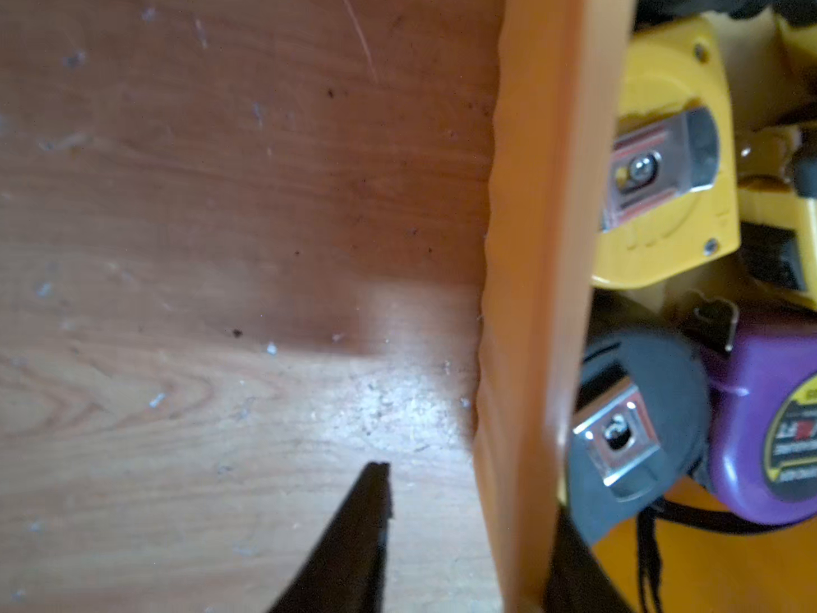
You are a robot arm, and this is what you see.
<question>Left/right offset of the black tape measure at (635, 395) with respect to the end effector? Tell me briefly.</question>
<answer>5.0 centimetres right.</answer>
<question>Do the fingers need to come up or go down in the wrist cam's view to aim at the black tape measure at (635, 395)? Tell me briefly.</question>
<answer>Up.</answer>
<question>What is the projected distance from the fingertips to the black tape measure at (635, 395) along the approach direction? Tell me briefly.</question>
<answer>1.0 centimetres along the approach axis.</answer>
